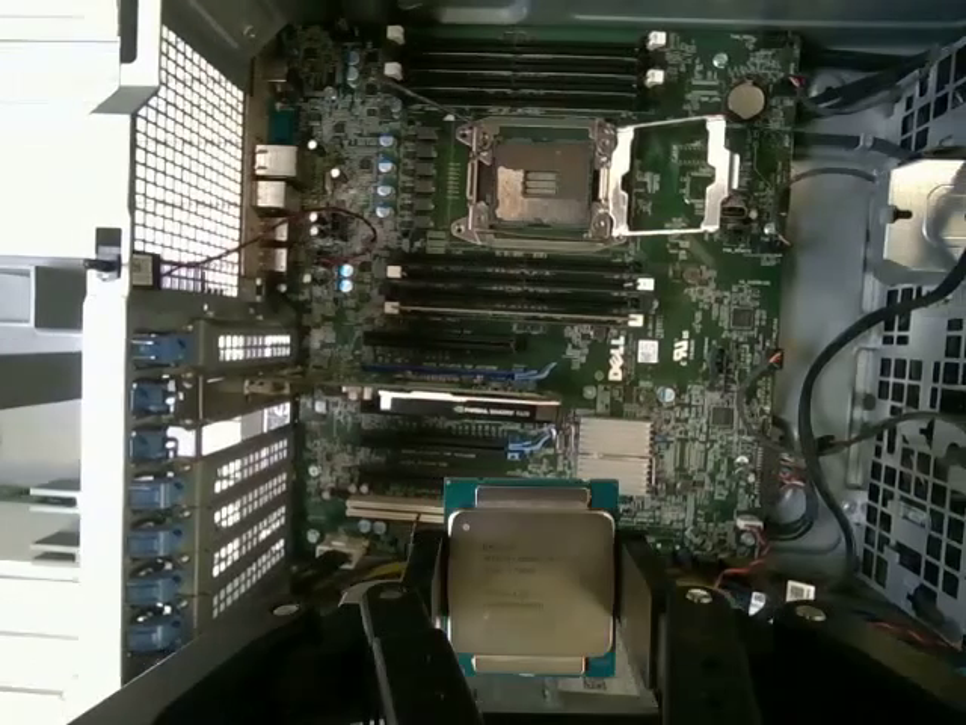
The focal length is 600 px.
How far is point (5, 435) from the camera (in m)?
0.399
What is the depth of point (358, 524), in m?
0.364
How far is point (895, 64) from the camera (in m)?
0.350
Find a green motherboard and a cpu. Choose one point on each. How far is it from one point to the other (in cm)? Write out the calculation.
Green motherboard: at (695, 349), depth ≈ 35.3 cm
Cpu: at (533, 573), depth ≈ 15.5 cm
Difference across the image ≈ 12.9 cm
Depth difference = 35.3 - 15.5 = 19.8 cm
Distance = √(difference across the image² + depth difference²) = √(12.9² + 19.8²) = 23.6 cm
